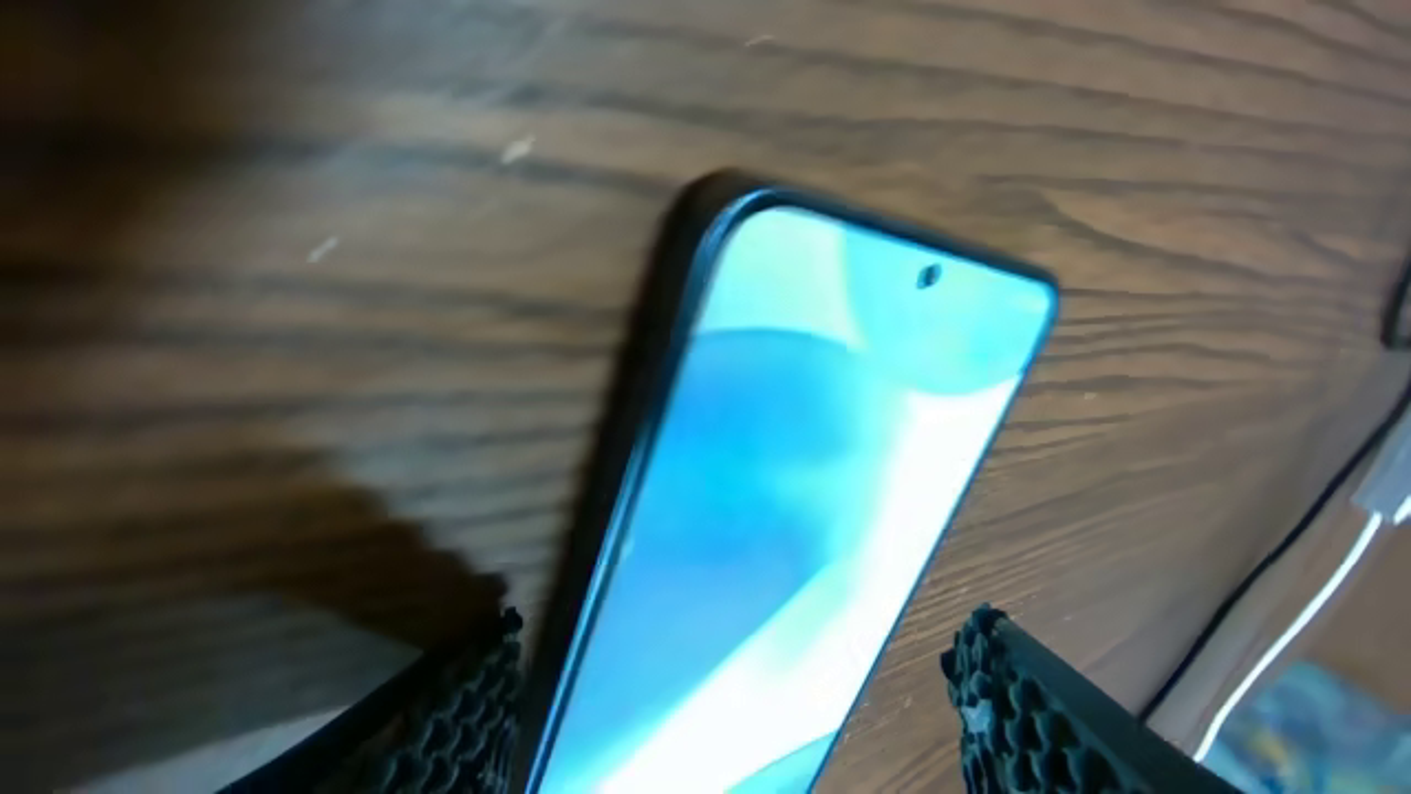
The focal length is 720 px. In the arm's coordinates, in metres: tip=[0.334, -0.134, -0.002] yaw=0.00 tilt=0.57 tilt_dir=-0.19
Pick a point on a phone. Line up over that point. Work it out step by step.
Phone: at (841, 331)
Where the gripper would land: (663, 602)
Error right in the image ≈ 0.028 m
Error up in the image ≈ 0.036 m
Image right, in the arm's axes = (cos(yaw), sin(yaw)) = (cos(0.00), sin(0.00)) = (1.000, 0.000)
Image up, in the arm's axes = (-sin(yaw), cos(yaw)) = (0.000, 1.000)
Move = error right · image right + error up · image up = 0.028 · (1.000, 0.000) + 0.036 · (0.000, 1.000) = (0.028, 0.036) m
Target = tip + move = (0.334, -0.134) + (0.028, 0.036) = (0.362, -0.098) m
Distance to move = √(0.028² + 0.036²) = 0.046 m
Lined up already (within 0.02 m)? 0.046 ≥ 0.02, so no
